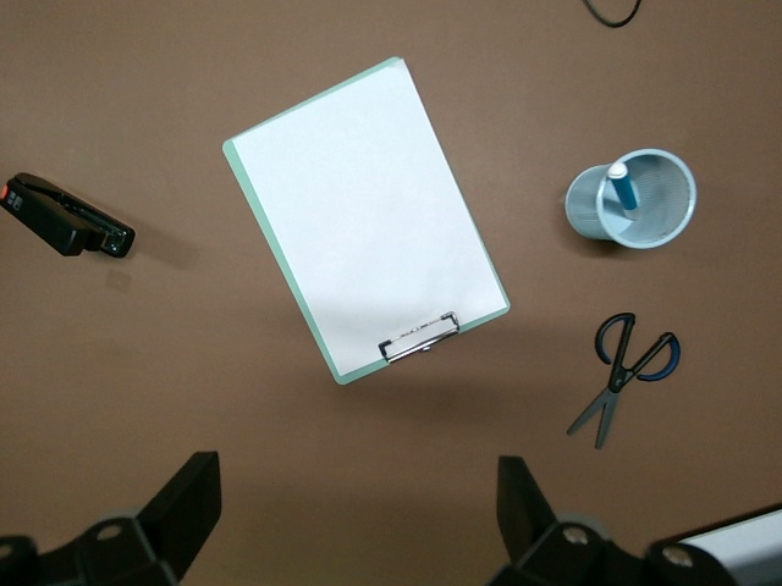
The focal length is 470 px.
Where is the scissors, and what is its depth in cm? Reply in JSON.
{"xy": [623, 372], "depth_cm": 54.1}
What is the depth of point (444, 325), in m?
0.540
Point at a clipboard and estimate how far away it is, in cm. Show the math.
Pixel: (367, 220)
Endpoints: (310, 99), (425, 337)
Apparent size = √((425 - 310)² + (337 - 99)²) = 264 px
Physical size ≈ 29.4 cm
Distance from the camera = focal length · physical size / apparent size = 470 · 29.4 / 264 = 52.3 cm
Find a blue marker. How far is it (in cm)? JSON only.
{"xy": [621, 189], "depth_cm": 44.2}
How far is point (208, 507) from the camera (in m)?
0.141
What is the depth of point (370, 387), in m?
0.559
